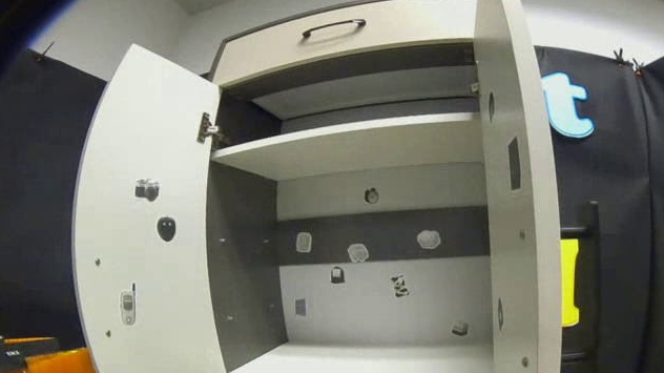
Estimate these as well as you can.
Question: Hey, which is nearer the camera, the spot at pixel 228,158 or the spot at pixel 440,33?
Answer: It's the spot at pixel 440,33.

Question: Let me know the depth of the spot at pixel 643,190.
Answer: About 710 millimetres.

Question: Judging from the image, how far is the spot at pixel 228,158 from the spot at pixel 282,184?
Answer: ~217 millimetres

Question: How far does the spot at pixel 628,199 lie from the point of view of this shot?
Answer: Approximately 712 millimetres.

